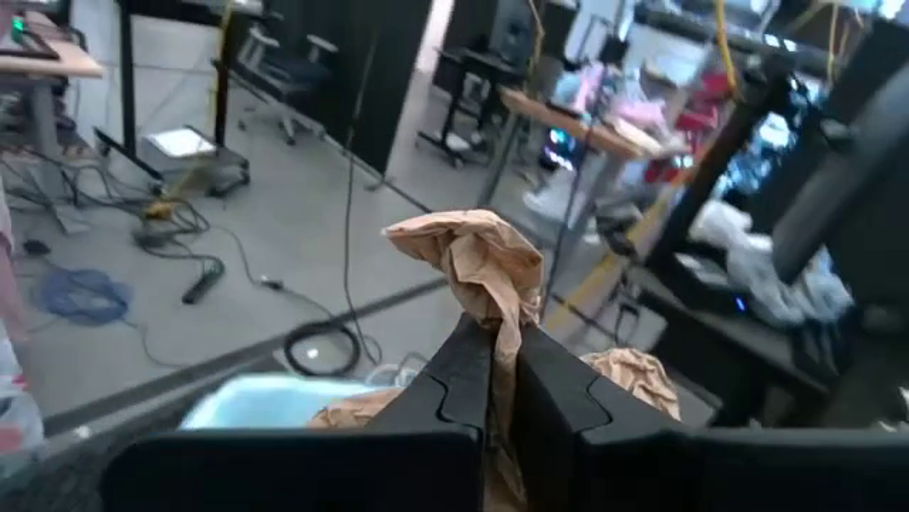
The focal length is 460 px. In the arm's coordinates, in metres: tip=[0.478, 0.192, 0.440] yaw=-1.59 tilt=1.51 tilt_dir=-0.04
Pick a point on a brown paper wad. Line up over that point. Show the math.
Brown paper wad: at (476, 263)
Where the gripper would land: (500, 341)
Offset right in the image: about -0.011 m
Offset up in the image: about 0.001 m
Image right, in the arm's axes = (cos(yaw), sin(yaw)) = (cos(-1.59), sin(-1.59)) = (-0.019, -1.000)
Image up, in the arm's axes = (-sin(yaw), cos(yaw)) = (1.000, -0.019)
Move = offset right * image right + offset up * image up = -0.011 * (-0.019, -1.000) + 0.001 * (1.000, -0.019) = (0.001, 0.011) m
New position = tip + move = (0.478, 0.192) + (0.001, 0.011) = (0.479, 0.203) m
Distance to move = sqrt(0.001^2 + 0.011^2) = 0.011 m
Lined up to begin with (within 0.02 m)? 0.011 < 0.02, so yes
